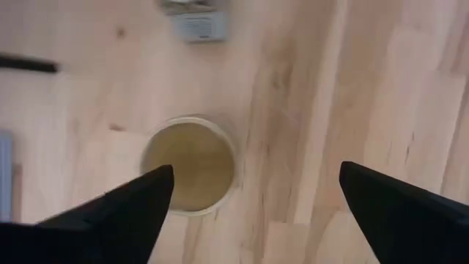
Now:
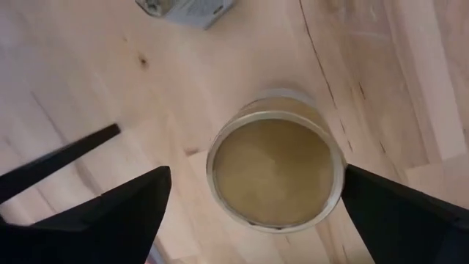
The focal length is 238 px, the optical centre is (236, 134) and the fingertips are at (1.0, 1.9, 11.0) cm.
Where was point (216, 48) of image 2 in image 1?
[188, 61]
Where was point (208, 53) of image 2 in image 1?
[180, 61]
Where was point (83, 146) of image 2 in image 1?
[7, 62]
